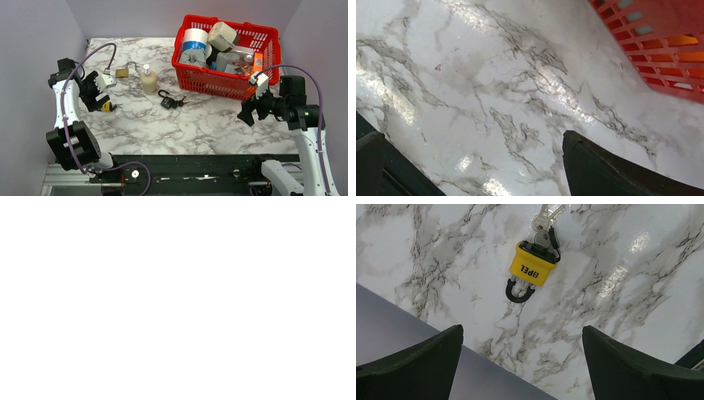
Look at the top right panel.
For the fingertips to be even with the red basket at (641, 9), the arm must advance 132 mm.
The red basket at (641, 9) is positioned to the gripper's right.
